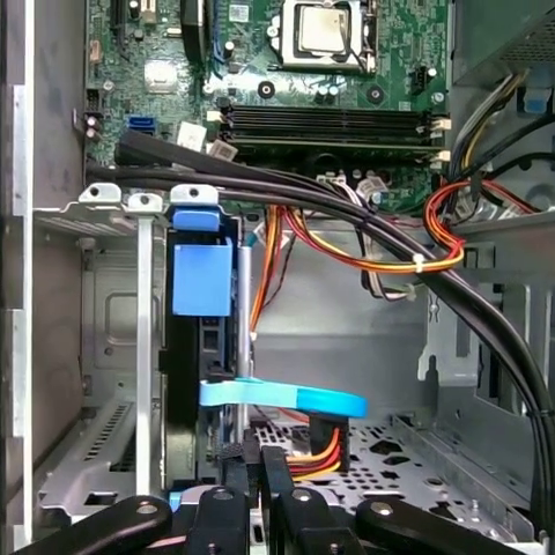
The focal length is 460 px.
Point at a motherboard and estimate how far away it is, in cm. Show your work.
Pixel: (312, 87)
Endpoints: (87, 101), (446, 106)
Span in the image = √((446 - 87)² + (106 - 101)²) = 359 px
Actual span ≈ 24.3 cm
Depth = focal length · actual span / span in the image = 460 · 24.3 / 359 = 31.1 cm
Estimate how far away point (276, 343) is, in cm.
32.8
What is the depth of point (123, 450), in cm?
22.8
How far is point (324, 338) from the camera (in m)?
0.330
